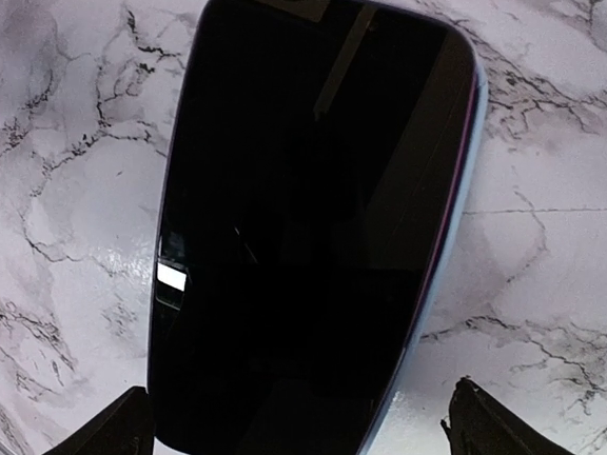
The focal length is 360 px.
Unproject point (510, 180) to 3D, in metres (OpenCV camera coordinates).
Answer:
(0.063, -0.014, 0.099)

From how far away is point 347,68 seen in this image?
0.084m

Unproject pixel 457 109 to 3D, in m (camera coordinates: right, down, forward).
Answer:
(0.039, -0.030, 0.084)

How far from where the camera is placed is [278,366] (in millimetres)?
98

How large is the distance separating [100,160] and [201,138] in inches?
2.00

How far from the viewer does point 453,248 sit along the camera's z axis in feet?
0.338

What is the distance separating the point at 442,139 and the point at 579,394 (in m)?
0.115

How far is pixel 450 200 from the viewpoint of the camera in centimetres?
8.8

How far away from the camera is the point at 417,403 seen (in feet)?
0.362

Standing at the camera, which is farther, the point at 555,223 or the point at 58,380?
the point at 58,380

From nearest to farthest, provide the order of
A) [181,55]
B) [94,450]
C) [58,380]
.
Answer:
[94,450] → [181,55] → [58,380]

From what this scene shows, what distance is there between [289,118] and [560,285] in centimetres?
10.2

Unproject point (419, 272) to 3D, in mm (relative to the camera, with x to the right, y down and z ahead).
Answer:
(30, 12, 91)

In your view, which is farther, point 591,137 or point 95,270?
point 95,270

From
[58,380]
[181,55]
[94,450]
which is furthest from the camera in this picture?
[58,380]

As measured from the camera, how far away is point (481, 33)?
9.4 centimetres

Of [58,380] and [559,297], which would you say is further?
[58,380]

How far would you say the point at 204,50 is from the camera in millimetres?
85

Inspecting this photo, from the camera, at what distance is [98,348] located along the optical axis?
12.2 centimetres

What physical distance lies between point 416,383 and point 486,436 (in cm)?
4.0

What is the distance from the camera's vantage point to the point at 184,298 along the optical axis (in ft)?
0.318

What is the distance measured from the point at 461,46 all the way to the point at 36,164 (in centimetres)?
15.3
